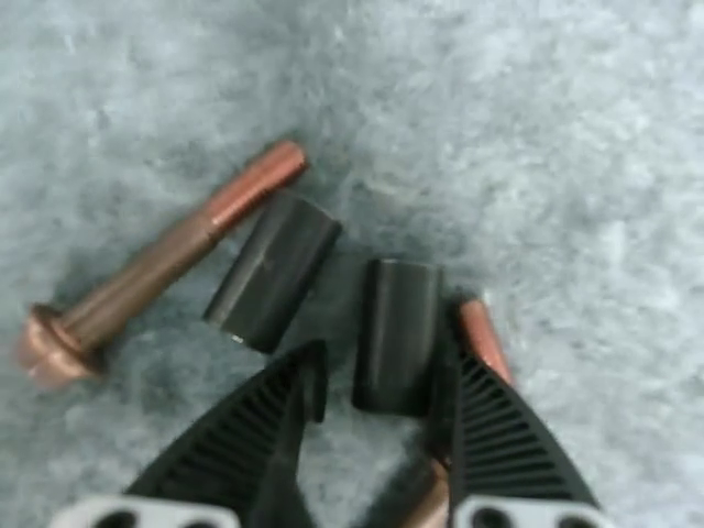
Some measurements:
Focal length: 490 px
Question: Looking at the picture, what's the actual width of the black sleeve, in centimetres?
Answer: 1.7 cm

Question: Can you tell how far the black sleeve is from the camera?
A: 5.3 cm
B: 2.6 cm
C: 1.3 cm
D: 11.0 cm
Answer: D: 11.0 cm

